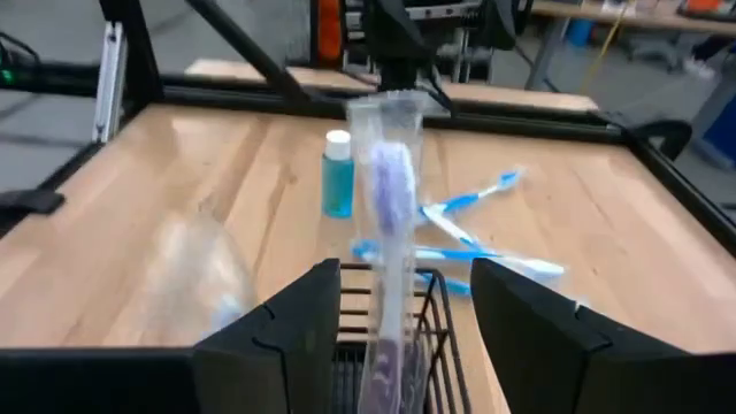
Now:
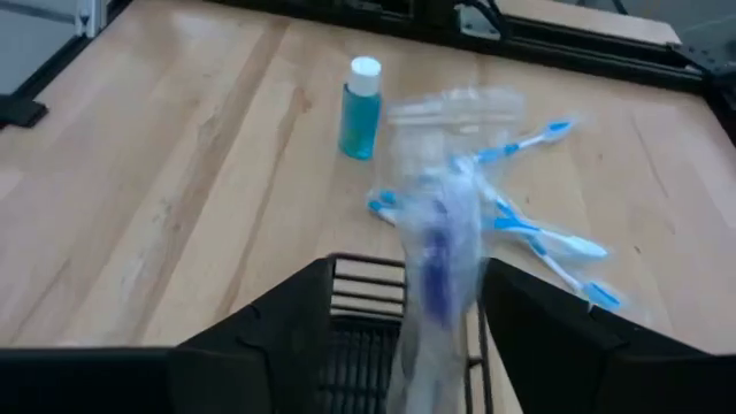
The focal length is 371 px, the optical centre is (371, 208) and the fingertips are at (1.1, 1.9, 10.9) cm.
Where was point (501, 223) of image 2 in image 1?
[469, 255]
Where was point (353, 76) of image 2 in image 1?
[328, 145]
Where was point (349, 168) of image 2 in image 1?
[332, 226]
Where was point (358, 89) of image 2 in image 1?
[333, 154]
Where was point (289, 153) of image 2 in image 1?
[278, 218]
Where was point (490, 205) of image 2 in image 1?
[458, 241]
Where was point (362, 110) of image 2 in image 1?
[340, 177]
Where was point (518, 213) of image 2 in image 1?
[483, 246]
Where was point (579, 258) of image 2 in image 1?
[541, 276]
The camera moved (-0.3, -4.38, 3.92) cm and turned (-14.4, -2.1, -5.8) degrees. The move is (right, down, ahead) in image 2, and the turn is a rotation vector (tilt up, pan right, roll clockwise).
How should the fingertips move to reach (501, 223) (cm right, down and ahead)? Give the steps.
In image 1: (469, 255)
Lens distortion: small
With the camera's turn undone = (469, 255) rotated by (14.4, 2.1, 5.8) degrees = (483, 172)
Shift in y = 172 − 223 = -51 px
Pixels from centre = 172 − 208 = -36 px
Depth = (focal length × move down − pixels from centre × move ahead) ÷ shift = (371 × (-4.38) − (-36) × 3.92) ÷ (-51) = (-1624.98 − (-141.12)) ÷ (-51) = -1483.86 ÷ (-51) = 29.1 cm
Right of the camera = (x − centre x) × depth ÷ focal length = (501 − 371) × 29.1 ÷ 371 = 10.2 cm
Down from the camera = (y − centre y) × depth ÷ focal length = (223 − 208) × 29.1 ÷ 371 = 1.2 cm
Offset = (right, down, depth) − fingertips = (10.2, 1.2, 29.1) − (1.1, 1.9, 10.9) = (9.1, -0.7, 18.2) cm
Between the fingers? no
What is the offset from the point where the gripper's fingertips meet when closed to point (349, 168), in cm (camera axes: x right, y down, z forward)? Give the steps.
In image 1: (332, 226)
Lens distortion: small
With the camera's turn undone = (332, 226) rotated by (14.4, 2.1, 5.8) degrees = (348, 128)
Shift in y = 128 − 168 = -40 px
Pixels from centre = 128 − 208 = -80 px
Depth = (focal length × move down − pixels from centre × move ahead) ÷ shift = (371 × (-4.38) − (-80) × 3.92) ÷ (-40) = (-1624.98 − (-313.6)) ÷ (-40) = -1311.38 ÷ (-40) = 32.8 cm
Right of the camera = (x − centre x) × depth ÷ focal length = (349 − 371) × 32.8 ÷ 371 = -1.9 cm
Down from the camera = (y − centre y) × depth ÷ focal length = (168 − 208) × 32.8 ÷ 371 = -3.5 cm
Offset = (right, down, depth) − fingertips = (-1.9, -3.5, 32.8) − (1.1, 1.9, 10.9) = (-3.0, -5.4, 21.9) cm
Between the fingers? no
